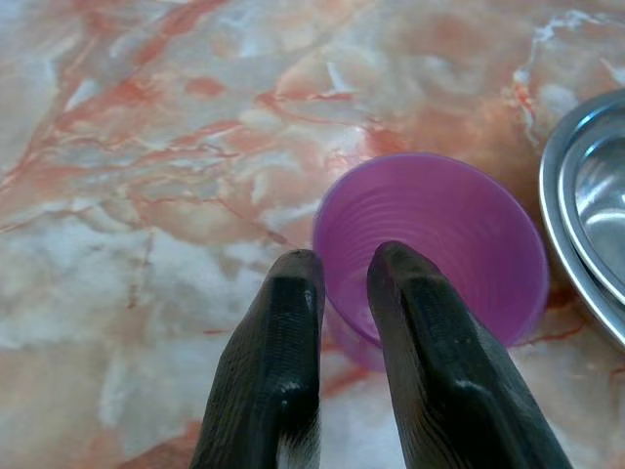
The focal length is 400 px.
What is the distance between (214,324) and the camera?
19.7cm

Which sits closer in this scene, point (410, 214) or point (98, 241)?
point (410, 214)

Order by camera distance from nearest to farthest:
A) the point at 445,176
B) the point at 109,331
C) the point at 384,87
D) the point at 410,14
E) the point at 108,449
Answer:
the point at 445,176 < the point at 108,449 < the point at 109,331 < the point at 384,87 < the point at 410,14

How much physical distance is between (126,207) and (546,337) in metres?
0.236

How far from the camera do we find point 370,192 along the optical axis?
0.156 metres

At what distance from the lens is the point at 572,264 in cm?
17.3

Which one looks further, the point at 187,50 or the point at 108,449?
the point at 187,50

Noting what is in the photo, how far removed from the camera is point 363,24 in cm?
30.8

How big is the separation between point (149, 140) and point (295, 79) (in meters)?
0.107

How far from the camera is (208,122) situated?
0.259m

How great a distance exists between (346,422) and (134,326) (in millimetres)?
113

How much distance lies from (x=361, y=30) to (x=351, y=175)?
0.208 metres

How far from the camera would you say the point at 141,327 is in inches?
7.75

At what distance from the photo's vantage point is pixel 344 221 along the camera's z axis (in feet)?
0.500

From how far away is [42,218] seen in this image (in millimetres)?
227

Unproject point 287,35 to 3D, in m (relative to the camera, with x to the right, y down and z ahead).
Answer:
(-0.021, -0.153, 0.301)

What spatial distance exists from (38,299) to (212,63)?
191 mm

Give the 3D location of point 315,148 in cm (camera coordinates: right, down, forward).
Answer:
(0.1, -5.5, 25.0)

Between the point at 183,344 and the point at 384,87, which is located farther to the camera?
the point at 384,87

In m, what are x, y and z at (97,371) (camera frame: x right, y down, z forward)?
(-0.103, 0.064, 0.188)

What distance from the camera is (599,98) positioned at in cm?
21.6

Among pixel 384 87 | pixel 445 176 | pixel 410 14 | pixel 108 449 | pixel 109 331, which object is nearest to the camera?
pixel 445 176

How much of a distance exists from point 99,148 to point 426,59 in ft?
0.769
